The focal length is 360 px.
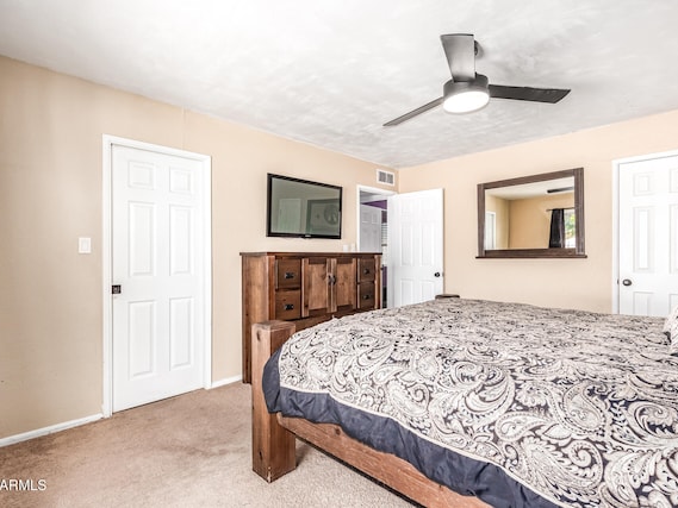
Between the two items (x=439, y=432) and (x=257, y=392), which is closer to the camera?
(x=439, y=432)

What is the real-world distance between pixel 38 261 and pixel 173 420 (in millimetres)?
1407

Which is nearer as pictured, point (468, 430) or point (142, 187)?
point (468, 430)

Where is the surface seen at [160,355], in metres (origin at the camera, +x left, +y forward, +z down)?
(1.48, 3.01, 0.84)

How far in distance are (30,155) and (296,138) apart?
2228 millimetres

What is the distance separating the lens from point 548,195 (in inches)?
150

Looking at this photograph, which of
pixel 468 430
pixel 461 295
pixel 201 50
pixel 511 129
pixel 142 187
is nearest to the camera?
pixel 468 430

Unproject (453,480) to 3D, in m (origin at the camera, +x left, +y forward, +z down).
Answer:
(-0.34, 1.08, 0.68)

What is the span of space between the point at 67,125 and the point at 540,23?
3.04 m

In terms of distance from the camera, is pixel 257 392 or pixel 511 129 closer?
pixel 257 392

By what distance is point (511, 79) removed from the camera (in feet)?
8.33

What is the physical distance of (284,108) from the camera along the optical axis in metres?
3.10

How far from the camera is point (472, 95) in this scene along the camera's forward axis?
1.98 metres

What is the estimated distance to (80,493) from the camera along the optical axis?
1.79m

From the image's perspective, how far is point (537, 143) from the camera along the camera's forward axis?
389 cm

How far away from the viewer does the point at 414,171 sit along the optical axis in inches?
197

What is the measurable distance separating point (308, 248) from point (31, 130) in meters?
2.47

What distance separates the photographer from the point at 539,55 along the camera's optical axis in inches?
87.8

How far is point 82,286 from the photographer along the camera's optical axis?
2581 mm

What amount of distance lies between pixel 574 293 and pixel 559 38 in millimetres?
2543

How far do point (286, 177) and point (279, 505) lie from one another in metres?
2.90

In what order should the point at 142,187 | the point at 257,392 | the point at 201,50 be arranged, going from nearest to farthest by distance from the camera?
1. the point at 257,392
2. the point at 201,50
3. the point at 142,187

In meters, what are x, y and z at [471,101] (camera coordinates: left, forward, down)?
(-0.75, 2.04, -0.86)
